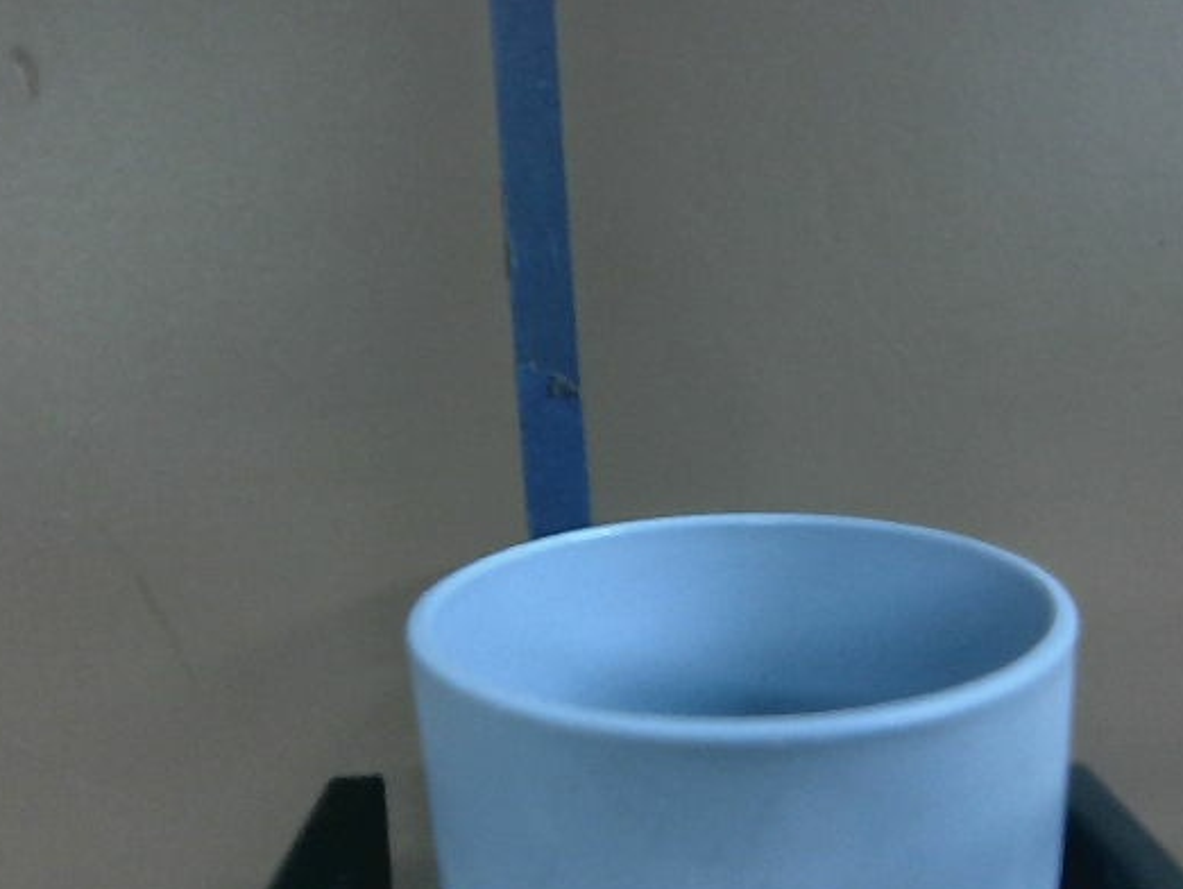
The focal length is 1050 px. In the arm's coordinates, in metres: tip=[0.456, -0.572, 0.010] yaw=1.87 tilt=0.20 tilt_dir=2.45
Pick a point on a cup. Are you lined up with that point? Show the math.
Cup: at (726, 735)
Going straight down, the gripper lands at: (685, 770)
Error right in the picture ≈ -0.010 m (as if seen from straight overhead; perspective puts the point's pixel right of the landing spot)
Error up in the picture ≈ 0.025 m
Picture right, in the arm's axes = (cos(yaw), sin(yaw)) = (cos(1.87), sin(1.87)) = (-0.295, 0.956)
Picture up, in the arm's axes = (-sin(yaw), cos(yaw)) = (-0.956, -0.295)
Move = error right · picture right + error up · picture up = -0.010 · (-0.295, 0.956) + 0.025 · (-0.956, -0.295) = (-0.021, -0.017) m
Target = tip + move = (0.456, -0.572) + (-0.021, -0.017) = (0.435, -0.589) m
Length of the move = √((-0.021)² + (-0.017)²) = 0.027 m
Lined up (within 0.02 m)? 0.027 ≥ 0.02, so no
